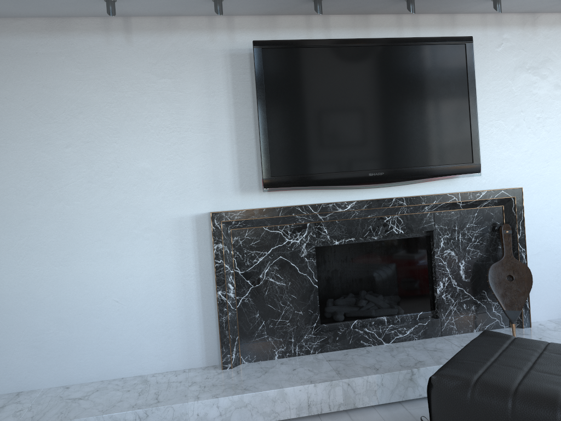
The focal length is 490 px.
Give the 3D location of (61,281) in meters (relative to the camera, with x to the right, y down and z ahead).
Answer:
(-1.04, 0.43, 2.29)

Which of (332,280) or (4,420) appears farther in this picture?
(332,280)

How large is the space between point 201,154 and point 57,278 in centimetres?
90

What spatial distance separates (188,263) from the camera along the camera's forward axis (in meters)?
2.40

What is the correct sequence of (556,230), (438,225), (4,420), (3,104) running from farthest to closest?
(556,230)
(438,225)
(3,104)
(4,420)

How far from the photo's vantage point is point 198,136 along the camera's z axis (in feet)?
7.89

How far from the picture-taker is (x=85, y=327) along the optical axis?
231 centimetres

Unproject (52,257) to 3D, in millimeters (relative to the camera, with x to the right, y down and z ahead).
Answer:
(-1072, 315, 2287)

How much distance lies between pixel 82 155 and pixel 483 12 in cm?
223

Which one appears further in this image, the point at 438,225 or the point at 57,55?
the point at 438,225

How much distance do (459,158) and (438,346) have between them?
971 millimetres

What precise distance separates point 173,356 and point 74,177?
0.99m

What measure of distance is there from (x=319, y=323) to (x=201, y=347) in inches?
23.7

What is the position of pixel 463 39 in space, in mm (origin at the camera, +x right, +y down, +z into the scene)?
(950, -787, 2517)

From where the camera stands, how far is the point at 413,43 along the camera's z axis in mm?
2468

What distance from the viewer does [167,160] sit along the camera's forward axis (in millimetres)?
2377

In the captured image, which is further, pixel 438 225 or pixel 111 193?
pixel 438 225

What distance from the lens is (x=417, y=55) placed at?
2480 mm

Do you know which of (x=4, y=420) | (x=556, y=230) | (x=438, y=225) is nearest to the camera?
(x=4, y=420)

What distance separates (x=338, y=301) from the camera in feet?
8.36

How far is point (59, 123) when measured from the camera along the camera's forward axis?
2.29m

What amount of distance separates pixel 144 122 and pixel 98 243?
0.62 metres

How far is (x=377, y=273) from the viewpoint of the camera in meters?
2.59
